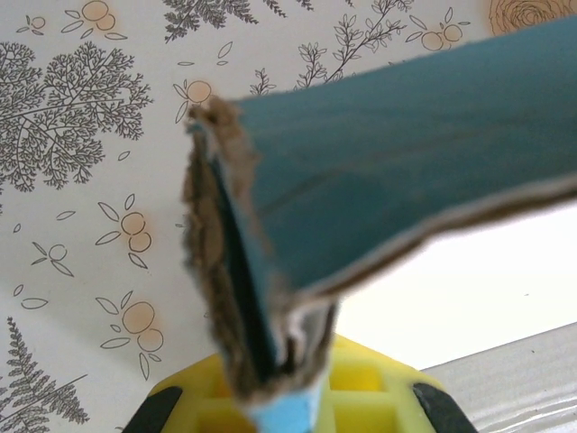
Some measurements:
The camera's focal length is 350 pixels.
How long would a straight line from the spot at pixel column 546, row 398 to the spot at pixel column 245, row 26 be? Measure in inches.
7.8 in
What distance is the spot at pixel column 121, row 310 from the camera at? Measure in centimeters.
13.6 cm
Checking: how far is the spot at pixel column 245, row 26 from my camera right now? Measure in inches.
6.1 in
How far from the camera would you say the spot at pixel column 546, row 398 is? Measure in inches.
5.4 in
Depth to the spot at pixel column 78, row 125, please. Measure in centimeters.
14.6 cm
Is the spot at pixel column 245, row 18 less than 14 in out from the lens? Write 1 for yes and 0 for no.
1
